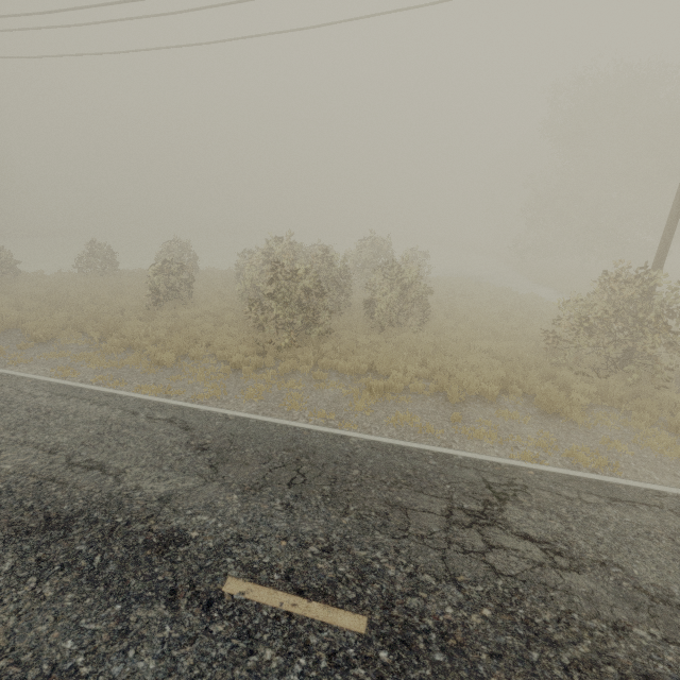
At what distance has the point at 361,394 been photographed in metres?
9.34

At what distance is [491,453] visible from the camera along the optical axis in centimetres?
712

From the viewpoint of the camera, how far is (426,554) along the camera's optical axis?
4.68 meters

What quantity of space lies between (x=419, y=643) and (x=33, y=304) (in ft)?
66.9

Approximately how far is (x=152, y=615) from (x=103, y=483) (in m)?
2.66

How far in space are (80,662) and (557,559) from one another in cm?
576

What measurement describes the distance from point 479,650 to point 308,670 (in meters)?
1.82

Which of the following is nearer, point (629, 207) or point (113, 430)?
point (113, 430)

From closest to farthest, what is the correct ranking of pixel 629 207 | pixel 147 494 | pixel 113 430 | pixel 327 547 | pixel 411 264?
pixel 327 547, pixel 147 494, pixel 113 430, pixel 411 264, pixel 629 207

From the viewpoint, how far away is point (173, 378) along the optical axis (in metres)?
9.80

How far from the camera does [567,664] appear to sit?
11.7 feet

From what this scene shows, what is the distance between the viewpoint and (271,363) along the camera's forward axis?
423 inches

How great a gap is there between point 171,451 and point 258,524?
259cm

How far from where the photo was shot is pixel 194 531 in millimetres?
4867

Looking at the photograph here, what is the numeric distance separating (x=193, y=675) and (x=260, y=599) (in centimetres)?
87

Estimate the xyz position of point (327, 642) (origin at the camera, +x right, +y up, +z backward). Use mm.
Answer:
(-132, -3258, -3664)

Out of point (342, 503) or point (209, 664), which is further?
point (342, 503)

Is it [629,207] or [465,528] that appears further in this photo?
[629,207]

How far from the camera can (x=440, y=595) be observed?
416cm

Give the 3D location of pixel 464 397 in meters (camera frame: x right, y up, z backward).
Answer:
(3.45, -1.60, -9.39)

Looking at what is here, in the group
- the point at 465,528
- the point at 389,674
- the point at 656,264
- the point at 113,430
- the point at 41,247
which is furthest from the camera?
the point at 41,247
